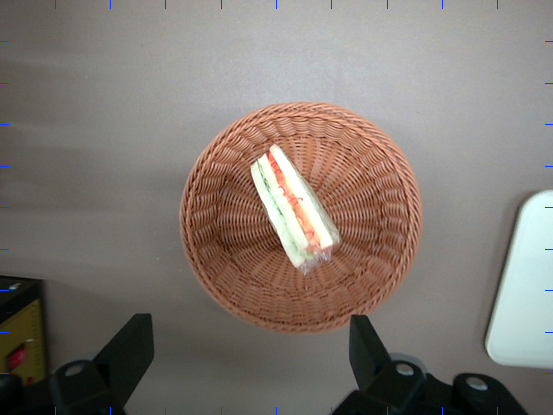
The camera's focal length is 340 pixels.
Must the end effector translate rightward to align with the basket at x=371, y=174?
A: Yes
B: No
A
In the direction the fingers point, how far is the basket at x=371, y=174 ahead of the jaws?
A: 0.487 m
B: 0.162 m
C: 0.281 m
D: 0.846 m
C
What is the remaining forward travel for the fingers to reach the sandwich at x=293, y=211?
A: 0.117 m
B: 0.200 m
B
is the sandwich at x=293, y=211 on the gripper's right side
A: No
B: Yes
B
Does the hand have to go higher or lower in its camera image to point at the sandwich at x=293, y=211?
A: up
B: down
A
